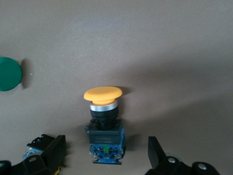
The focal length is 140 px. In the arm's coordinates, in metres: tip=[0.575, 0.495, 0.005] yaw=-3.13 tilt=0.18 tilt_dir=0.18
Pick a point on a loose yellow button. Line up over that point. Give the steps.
Loose yellow button: pixel (105, 120)
Where the gripper would land: (108, 139)
Error right in the picture ~ 0.002 m
Error up in the picture ~ 0.031 m
Picture right, in the arm's axes = (cos(yaw), sin(yaw)) = (cos(-3.13), sin(-3.13)) = (-1.000, -0.012)
Picture up, in the arm's axes = (-sin(yaw), cos(yaw)) = (0.012, -1.000)
Move = error right * picture right + error up * picture up = 0.002 * (-1.000, -0.012) + 0.031 * (0.012, -1.000) = (-0.002, -0.031) m
Target = tip + move = (0.575, 0.495) + (-0.002, -0.031) = (0.573, 0.464) m
Length of the move = sqrt((-0.002)**2 + (-0.031)**2) = 0.031 m
Already lined up (within 0.02 m)? 0.031 >= 0.02, so no
